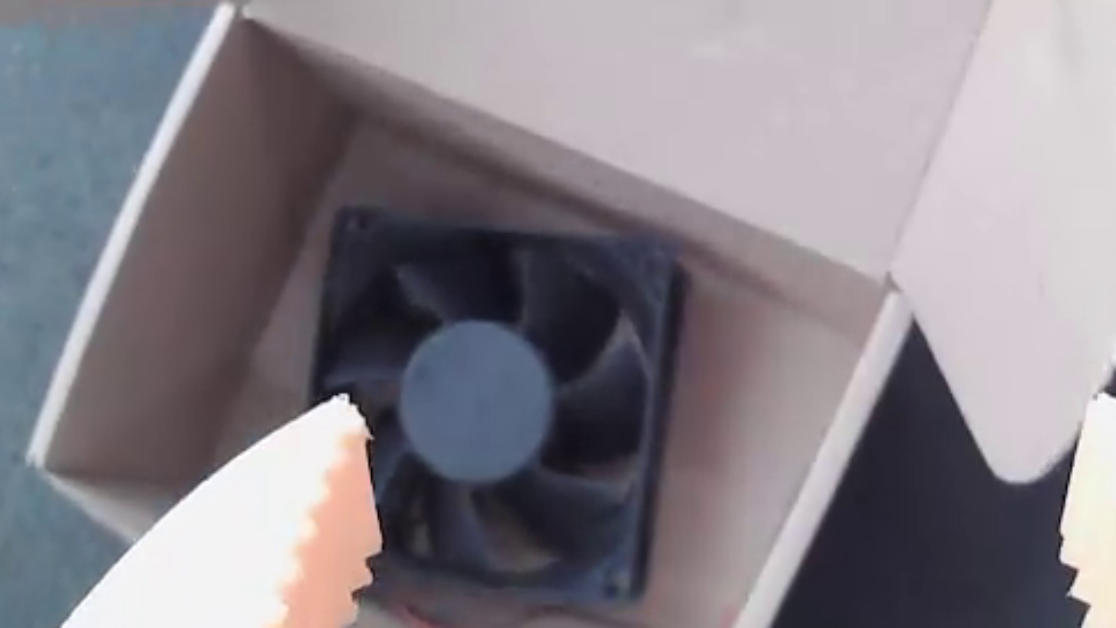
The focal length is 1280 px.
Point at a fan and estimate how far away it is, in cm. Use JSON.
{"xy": [500, 412], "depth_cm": 31.1}
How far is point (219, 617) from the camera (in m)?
0.10
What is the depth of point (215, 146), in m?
0.29
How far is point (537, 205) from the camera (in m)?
0.35
